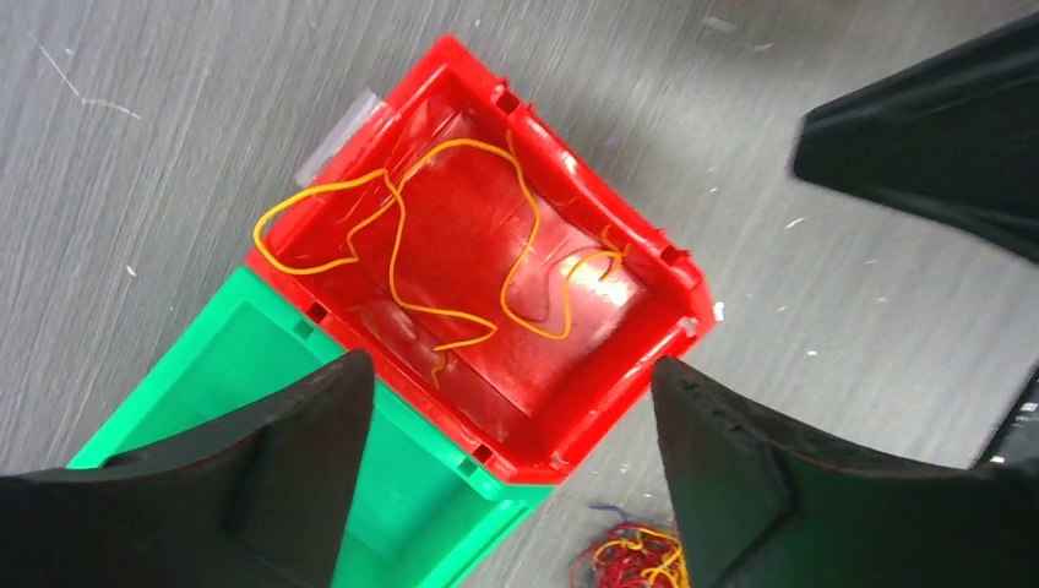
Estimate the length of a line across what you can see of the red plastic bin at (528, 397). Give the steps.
Actual size ≈ 17.5 cm
Edge pixels: (345, 145), (635, 401)
Apparent size = √((635 - 345)² + (401 - 145)²) = 387 px
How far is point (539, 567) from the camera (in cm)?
32.0
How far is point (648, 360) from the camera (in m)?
0.254
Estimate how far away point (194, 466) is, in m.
0.070
